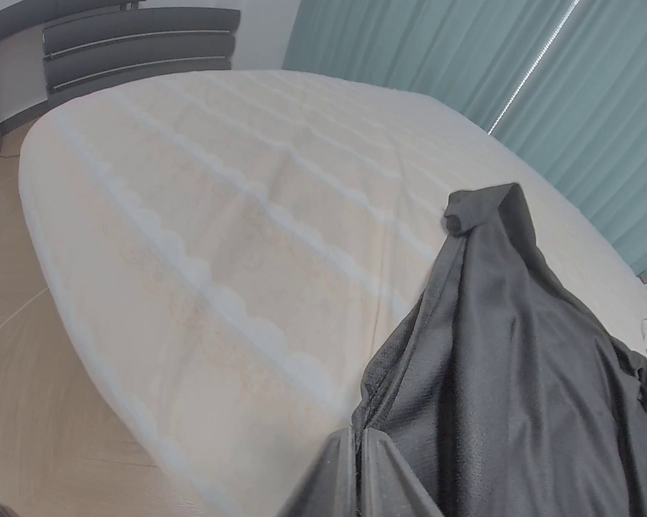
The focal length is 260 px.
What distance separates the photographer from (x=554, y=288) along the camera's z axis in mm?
230

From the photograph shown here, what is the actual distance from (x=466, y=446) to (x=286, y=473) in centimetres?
8.6

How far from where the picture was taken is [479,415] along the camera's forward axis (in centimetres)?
10.1

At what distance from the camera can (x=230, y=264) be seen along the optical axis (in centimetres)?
15.4

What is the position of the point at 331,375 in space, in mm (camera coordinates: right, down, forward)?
(3, 59, 123)

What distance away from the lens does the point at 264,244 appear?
17.1 cm

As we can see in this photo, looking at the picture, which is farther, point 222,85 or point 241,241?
point 222,85

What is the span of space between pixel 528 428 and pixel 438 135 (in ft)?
1.957

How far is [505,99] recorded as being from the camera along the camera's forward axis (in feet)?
3.651

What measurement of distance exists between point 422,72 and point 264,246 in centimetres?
174.3

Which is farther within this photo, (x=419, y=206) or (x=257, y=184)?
(x=419, y=206)

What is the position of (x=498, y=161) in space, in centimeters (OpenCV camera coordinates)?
(49.9, -30.7, 64.4)

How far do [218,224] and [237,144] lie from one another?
0.119m

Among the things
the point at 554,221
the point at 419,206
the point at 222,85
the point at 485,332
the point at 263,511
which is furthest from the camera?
the point at 554,221

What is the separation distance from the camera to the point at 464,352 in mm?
125

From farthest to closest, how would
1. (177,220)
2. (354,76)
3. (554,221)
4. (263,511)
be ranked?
(354,76) > (554,221) > (177,220) > (263,511)

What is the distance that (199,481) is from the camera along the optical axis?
3.21 inches

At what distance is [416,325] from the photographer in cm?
13.6

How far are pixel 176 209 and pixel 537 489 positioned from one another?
0.303 meters

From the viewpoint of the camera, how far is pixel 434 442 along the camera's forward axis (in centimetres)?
9.7

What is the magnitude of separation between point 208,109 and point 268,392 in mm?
329

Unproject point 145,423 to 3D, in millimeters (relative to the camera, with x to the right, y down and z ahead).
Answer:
(-86, 71, 93)

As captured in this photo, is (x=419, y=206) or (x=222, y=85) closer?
(x=419, y=206)
